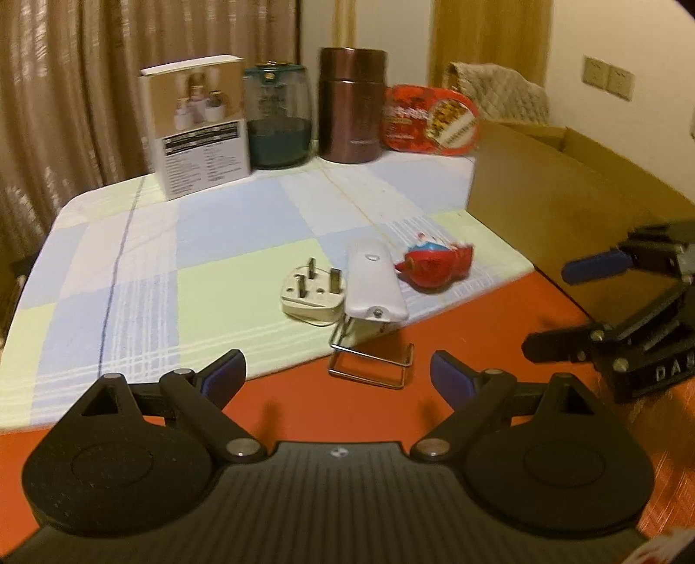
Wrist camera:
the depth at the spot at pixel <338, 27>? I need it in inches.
31.2 in

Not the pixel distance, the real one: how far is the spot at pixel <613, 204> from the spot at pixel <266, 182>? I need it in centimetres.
42.5 cm

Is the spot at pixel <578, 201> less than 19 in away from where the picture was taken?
yes

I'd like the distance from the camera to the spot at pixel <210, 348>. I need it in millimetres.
225 mm

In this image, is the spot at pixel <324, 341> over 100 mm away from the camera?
yes

